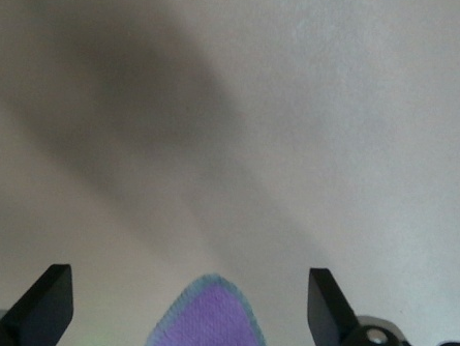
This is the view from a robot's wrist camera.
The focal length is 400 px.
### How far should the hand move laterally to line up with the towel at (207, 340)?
7 millimetres to the right

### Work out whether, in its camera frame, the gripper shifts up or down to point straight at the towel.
down

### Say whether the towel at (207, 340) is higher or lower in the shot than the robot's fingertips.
lower

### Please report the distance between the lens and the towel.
161 millimetres

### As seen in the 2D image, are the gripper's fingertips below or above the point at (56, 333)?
above

